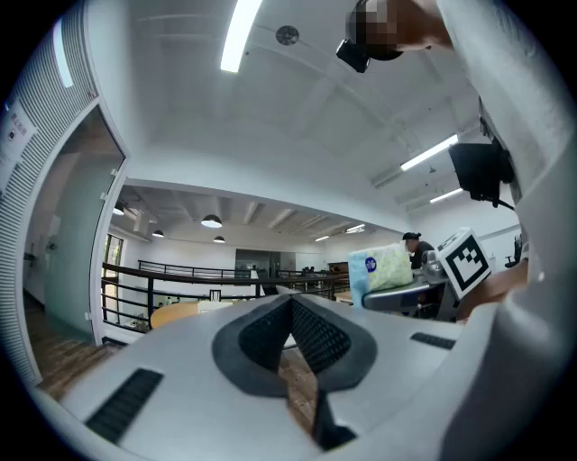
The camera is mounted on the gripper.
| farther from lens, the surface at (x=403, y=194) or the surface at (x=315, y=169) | The surface at (x=403, y=194) |
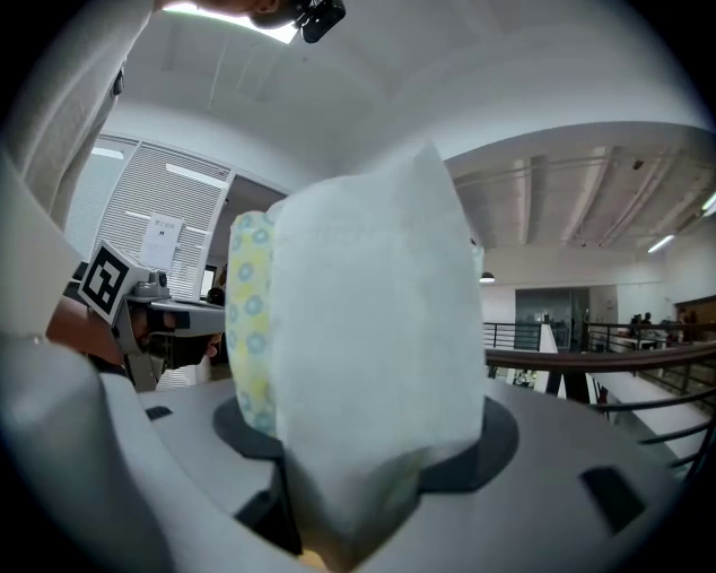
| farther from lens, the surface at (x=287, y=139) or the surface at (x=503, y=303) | The surface at (x=503, y=303) |
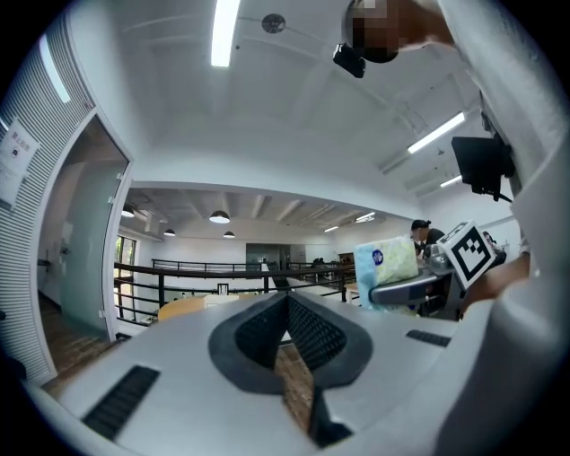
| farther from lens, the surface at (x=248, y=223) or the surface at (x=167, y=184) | The surface at (x=248, y=223) |
